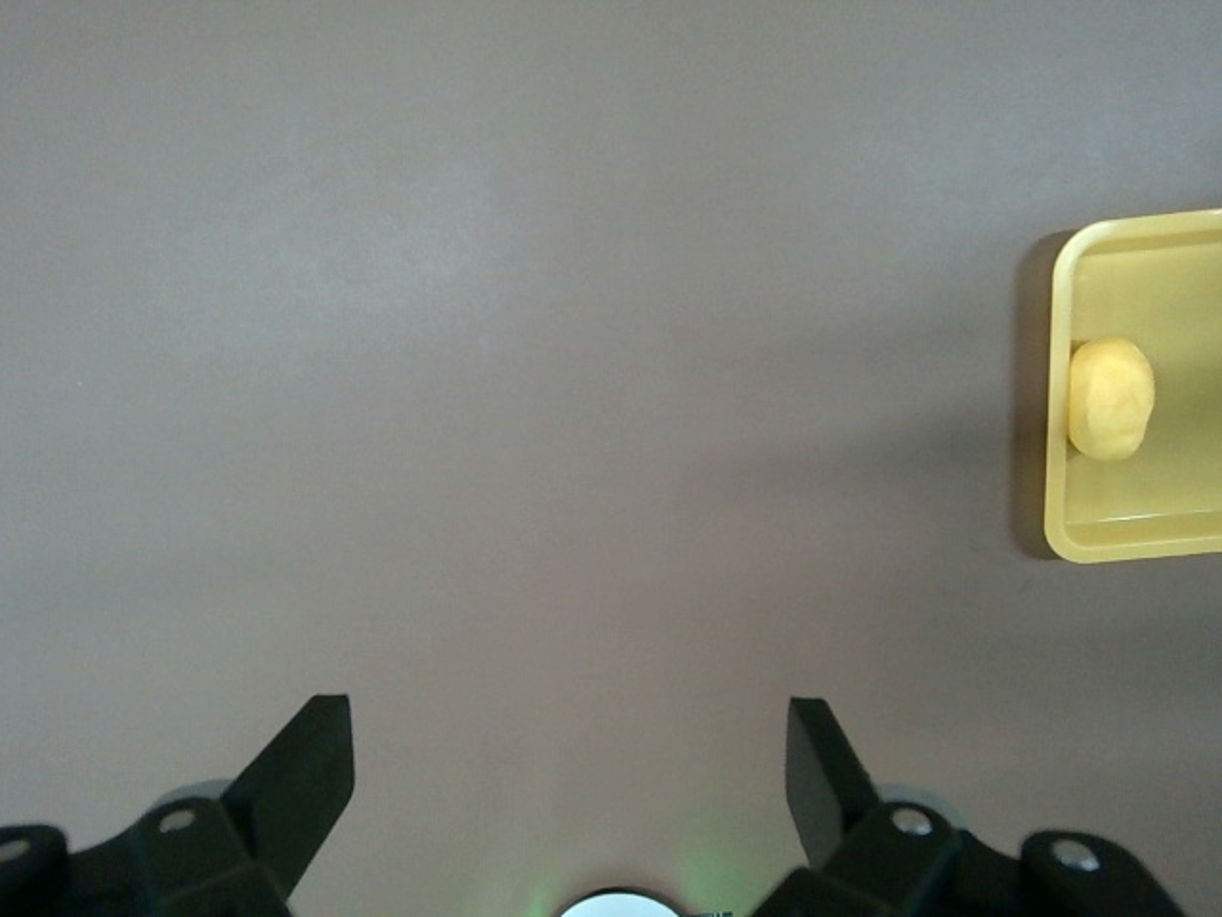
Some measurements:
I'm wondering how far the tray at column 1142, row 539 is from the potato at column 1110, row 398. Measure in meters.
0.133

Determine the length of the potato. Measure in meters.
0.092

